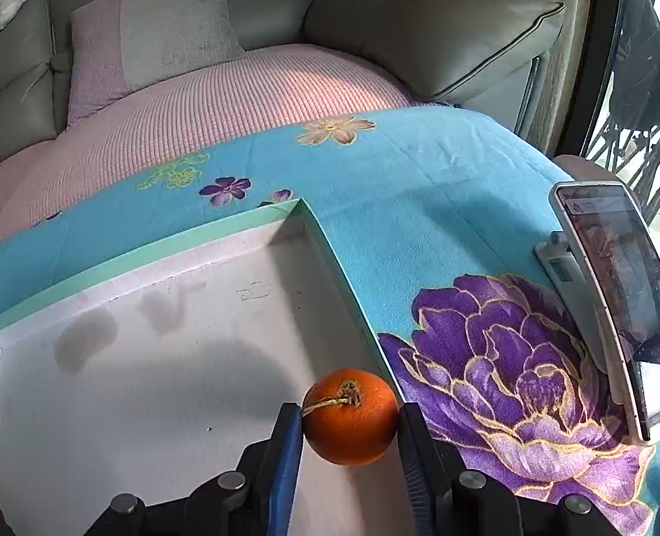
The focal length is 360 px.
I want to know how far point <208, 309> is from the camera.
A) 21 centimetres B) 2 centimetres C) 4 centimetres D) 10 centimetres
A
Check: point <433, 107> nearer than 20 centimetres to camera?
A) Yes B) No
B
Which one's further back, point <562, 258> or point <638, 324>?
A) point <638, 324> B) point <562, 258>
B
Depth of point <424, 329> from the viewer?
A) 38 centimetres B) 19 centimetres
B
